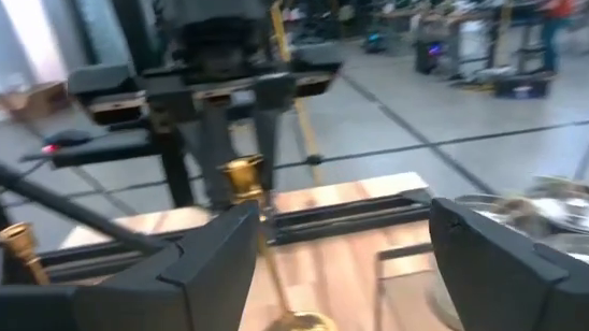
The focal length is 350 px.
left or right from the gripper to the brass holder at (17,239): Left.
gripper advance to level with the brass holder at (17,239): 9 inches.
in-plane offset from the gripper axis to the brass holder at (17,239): Left: 14 inches; down: 7 inches.
